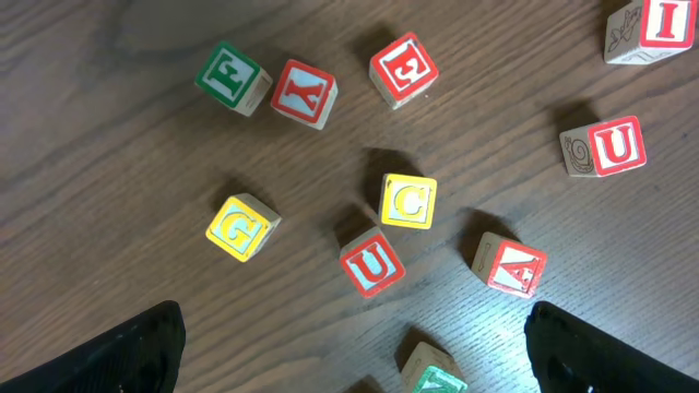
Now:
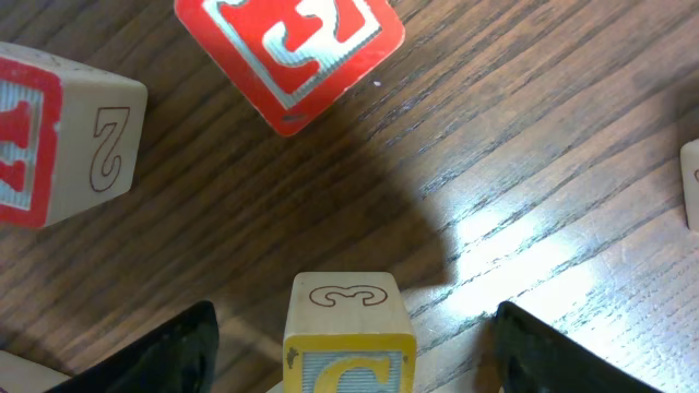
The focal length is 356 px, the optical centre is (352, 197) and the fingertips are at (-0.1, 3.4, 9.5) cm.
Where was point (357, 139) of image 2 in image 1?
[417, 117]
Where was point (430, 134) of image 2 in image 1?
[448, 118]
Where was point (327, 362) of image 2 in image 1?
[402, 188]
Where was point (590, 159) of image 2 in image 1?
[517, 136]
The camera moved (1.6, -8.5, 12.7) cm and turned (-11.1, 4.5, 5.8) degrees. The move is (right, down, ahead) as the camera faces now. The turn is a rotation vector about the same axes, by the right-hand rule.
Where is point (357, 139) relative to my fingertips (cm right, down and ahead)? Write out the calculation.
In image 1: (417, 117)
Lens distortion: small
Corrected for the turn = (417, 117) rotated by (11.1, -4.5, -5.8) degrees = (379, 36)
Shift in y = 36 - 139 = -103 px
Pixels from centre = 36 - 197 = -161 px
Depth = (focal length * move down - pixels from centre * move ahead) / shift = (356 * (-8.5) - (-161) * 12.7) / (-103) = (-3026 - (-2044.7)) / (-103) = -981.3 / (-103) = 9.5 cm
Right of the camera = (x - centre x) * depth / focal length = (357 - 352) * 9.5 / 356 = 0.1 cm
Down from the camera = (y - centre y) * depth / focal length = (139 - 197) * 9.5 / 356 = -1.5 cm
Offset = (right, down, depth) - fingertips = (0.1, -1.5, 9.5) - (-0.1, 3.4, 9.5) = (0.2, -4.9, 0.0) cm
If I closed now, would that point be between the fingertips? no
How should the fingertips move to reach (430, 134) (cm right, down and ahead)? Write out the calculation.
In image 1: (448, 118)
Lens distortion: small
Corrected for the turn = (448, 118) rotated by (11.1, -4.5, -5.8) degrees = (411, 35)
Shift in y = 35 - 134 = -99 px
Pixels from centre = 35 - 197 = -162 px
Depth = (focal length * move down - pixels from centre * move ahead) / shift = (356 * (-8.5) - (-162) * 12.7) / (-99) = (-3026 - (-2057.4)) / (-99) = -968.6 / (-99) = 9.8 cm
Right of the camera = (x - centre x) * depth / focal length = (430 - 352) * 9.8 / 356 = 2.1 cm
Down from the camera = (y - centre y) * depth / focal length = (134 - 197) * 9.8 / 356 = -1.7 cm
Offset = (right, down, depth) - fingertips = (2.1, -1.7, 9.8) - (-0.1, 3.4, 9.5) = (2.2, -5.1, 0.3) cm
If I closed now, would that point be between the fingertips? no
